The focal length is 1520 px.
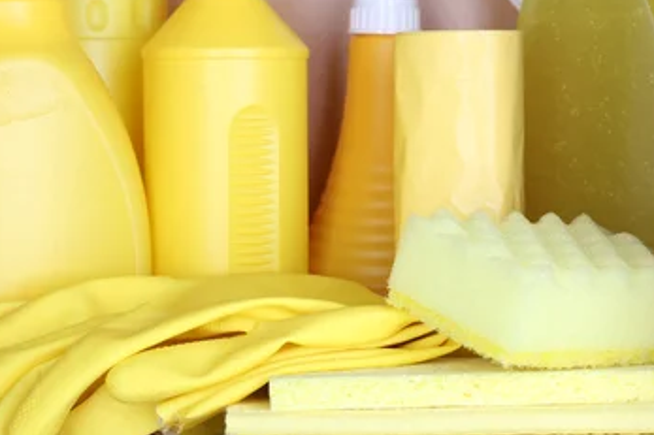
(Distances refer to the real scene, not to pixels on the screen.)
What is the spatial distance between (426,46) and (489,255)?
0.15 meters

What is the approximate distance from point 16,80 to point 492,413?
0.29 m

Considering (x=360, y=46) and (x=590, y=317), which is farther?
(x=360, y=46)

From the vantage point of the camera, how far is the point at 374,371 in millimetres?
661

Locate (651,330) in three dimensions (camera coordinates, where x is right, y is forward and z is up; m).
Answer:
(0.14, 0.66, -0.05)

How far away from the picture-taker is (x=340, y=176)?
0.87m

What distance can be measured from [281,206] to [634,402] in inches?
10.0

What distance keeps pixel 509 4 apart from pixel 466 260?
0.31 metres

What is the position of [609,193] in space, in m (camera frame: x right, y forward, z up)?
(0.15, 0.82, 0.01)

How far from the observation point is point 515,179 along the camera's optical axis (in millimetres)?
783

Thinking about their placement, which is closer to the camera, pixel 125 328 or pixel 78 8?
pixel 125 328

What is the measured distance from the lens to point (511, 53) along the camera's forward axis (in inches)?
30.1

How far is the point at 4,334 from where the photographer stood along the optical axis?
0.71 metres

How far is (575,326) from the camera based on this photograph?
0.65 meters

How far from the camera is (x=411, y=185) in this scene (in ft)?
2.56

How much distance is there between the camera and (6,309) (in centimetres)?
73

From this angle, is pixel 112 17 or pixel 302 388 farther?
pixel 112 17

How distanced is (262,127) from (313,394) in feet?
0.68

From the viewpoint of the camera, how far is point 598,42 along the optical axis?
83cm

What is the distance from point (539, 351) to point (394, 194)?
178 millimetres

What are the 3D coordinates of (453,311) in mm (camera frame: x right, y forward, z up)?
(56, 674, -41)
